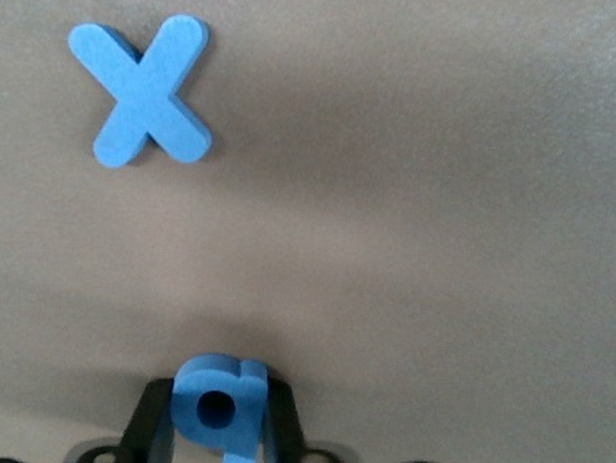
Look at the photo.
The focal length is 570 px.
Measured from the camera, the closer of the surface at <585, 130> and the surface at <18, 462> is the surface at <18, 462>.
The actual distance between the surface at <351, 292> and the surface at <360, 214> is close to 0.8 inches.
The surface at <351, 292> sits 5.8 inches from the camera.
The distance from the camera to the surface at <360, 214> is 5.5 inches.
From the lens, the surface at <488, 155> is about 5.3 inches away.
For the surface at <566, 226> versus the surface at <226, 5>, the deeper object is the surface at <566, 226>.
